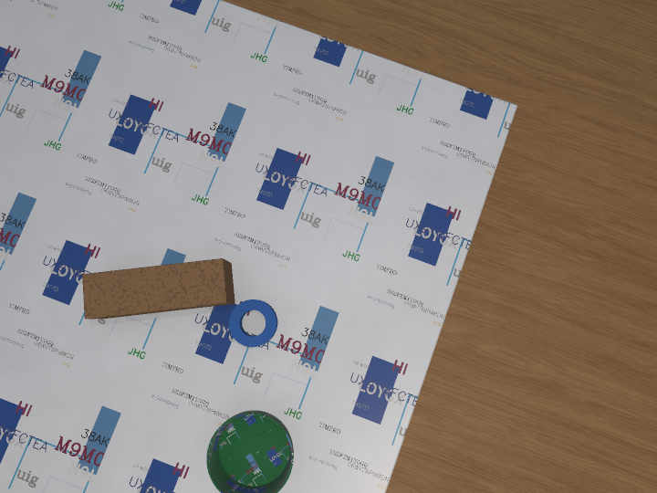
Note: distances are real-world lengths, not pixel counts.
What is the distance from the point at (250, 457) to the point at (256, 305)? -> 0.184 meters
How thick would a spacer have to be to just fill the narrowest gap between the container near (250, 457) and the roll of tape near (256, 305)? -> 0.074 meters
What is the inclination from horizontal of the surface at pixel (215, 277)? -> 0°
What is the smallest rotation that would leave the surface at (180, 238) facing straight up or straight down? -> 0°
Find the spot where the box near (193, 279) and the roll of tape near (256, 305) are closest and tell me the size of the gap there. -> 0.006 meters
